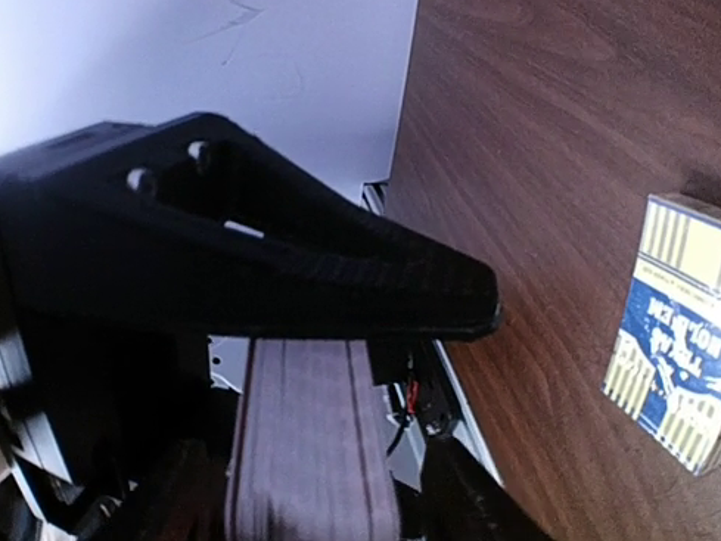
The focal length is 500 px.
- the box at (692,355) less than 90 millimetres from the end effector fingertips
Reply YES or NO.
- NO
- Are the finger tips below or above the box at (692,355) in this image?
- below
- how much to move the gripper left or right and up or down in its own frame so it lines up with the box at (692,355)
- 137 millimetres to the right / 20 millimetres down
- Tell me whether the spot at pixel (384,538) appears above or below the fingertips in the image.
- below
